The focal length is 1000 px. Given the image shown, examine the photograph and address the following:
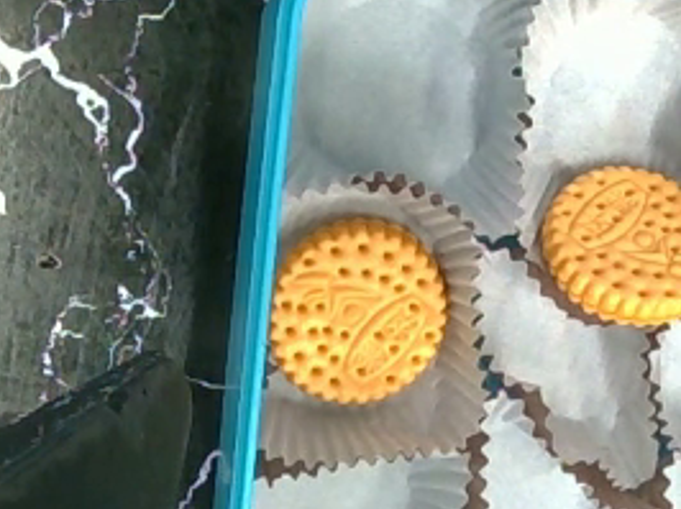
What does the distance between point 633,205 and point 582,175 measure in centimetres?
1.6

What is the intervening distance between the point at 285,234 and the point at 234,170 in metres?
0.022

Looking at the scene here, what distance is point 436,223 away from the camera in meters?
0.252

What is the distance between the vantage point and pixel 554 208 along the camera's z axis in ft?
0.848

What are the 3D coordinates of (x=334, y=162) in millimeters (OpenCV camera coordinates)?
(-1, -23, 251)

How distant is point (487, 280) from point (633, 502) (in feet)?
0.255

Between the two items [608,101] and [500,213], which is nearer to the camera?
[500,213]

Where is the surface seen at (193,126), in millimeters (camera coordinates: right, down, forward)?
(-36, -32, 259)

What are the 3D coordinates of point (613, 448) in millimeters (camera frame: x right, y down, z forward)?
(74, 53, 263)

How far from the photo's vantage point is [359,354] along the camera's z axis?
0.260 metres

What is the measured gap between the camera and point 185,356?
270 mm

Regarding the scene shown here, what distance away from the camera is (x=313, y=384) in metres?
0.260

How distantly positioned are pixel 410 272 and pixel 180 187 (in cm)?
6.2

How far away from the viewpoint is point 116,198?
26.0 cm

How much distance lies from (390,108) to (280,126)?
0.055m

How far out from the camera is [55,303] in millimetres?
263

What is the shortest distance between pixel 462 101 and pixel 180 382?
0.126 m

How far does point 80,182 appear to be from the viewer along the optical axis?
258 millimetres

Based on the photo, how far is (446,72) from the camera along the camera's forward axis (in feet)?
0.822
